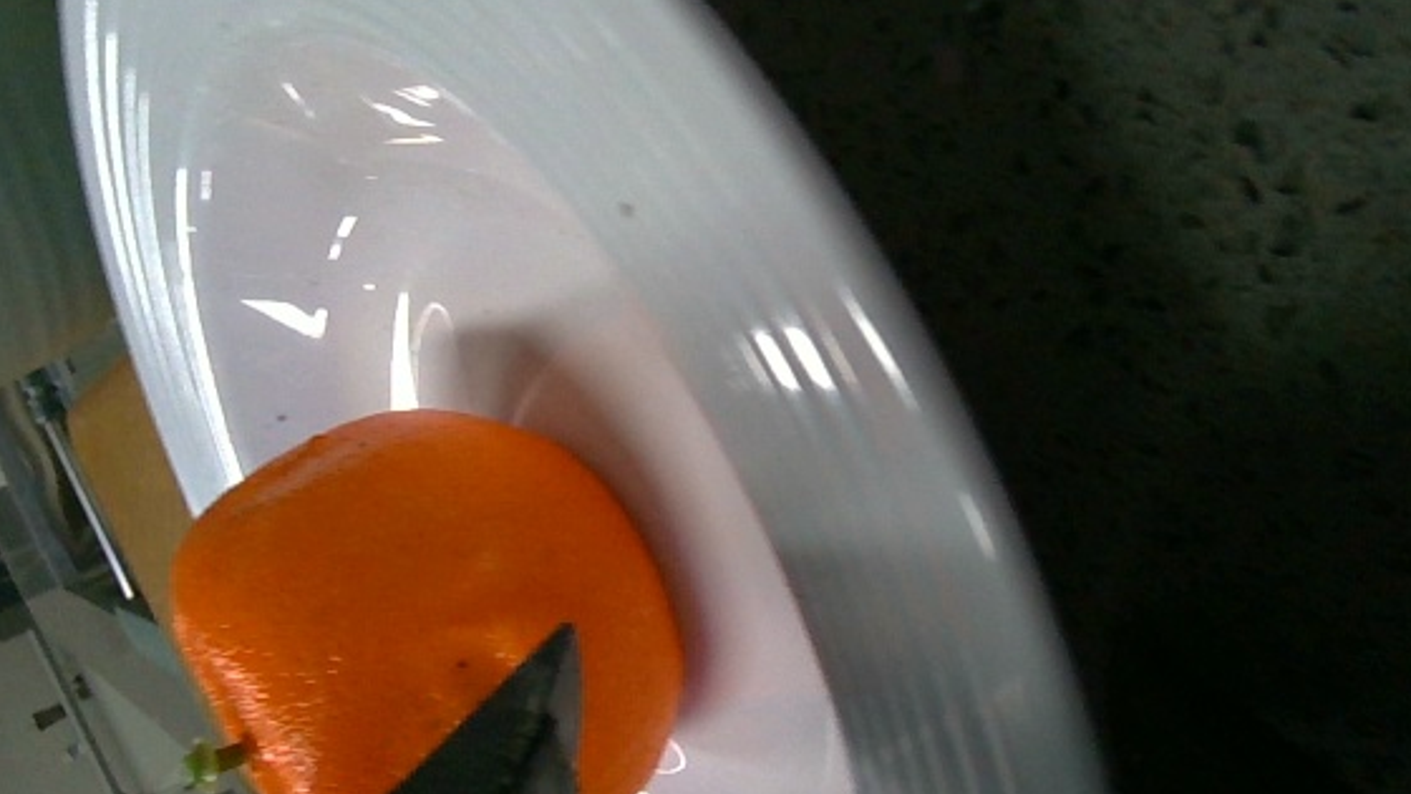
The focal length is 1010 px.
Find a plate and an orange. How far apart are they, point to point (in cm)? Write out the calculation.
Plate: at (424, 144), depth ~ 13.5 cm
Orange: at (364, 588), depth ~ 12.3 cm
Offset in the image plane ~ 5.8 cm
Depth offset = 13.5 - 12.3 = 1.2 cm
Straight-line distance = sqrt(offset in the image plane**2 + depth offset**2) = sqrt(5.8**2 + 1.2**2) = 5.9 cm
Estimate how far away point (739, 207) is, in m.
0.067
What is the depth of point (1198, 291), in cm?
8.2
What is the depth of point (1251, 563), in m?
0.088
